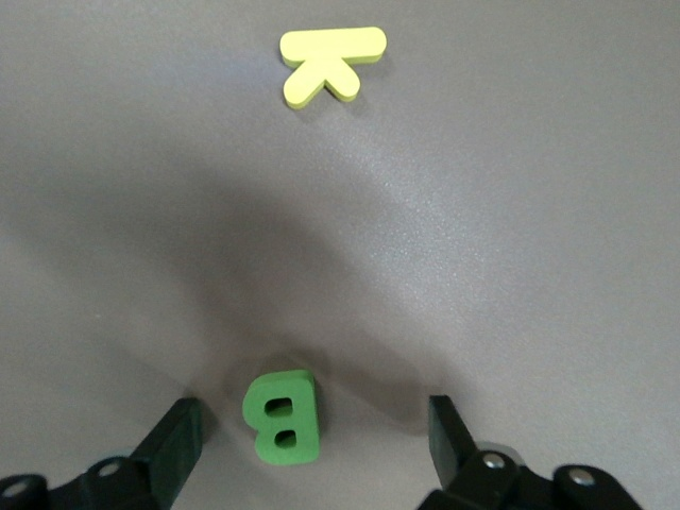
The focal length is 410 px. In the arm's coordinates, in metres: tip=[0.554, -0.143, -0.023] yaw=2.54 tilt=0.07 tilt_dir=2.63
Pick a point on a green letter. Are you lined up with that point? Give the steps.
Green letter: pixel (279, 403)
Going straight down, the gripper lands at: (315, 406)
Error right in the picture ≈ -0.012 m
Error up in the picture ≈ 0.011 m
Picture right, in the arm's axes = (cos(yaw), sin(yaw)) = (cos(2.54), sin(2.54)) = (-0.824, 0.566)
Picture up, in the arm's axes = (-sin(yaw), cos(yaw)) = (-0.566, -0.824)
Move = error right × picture right + error up × picture up = -0.012 × (-0.824, 0.566) + 0.011 × (-0.566, -0.824) = (0.004, -0.016) m
Goal = tip + move = (0.554, -0.143) + (0.004, -0.016) = (0.558, -0.159) m
Length of the move = √(0.004² + (-0.016)²) = 0.016 m
Lined up (within 0.02 m)? 0.016 < 0.02, so yes
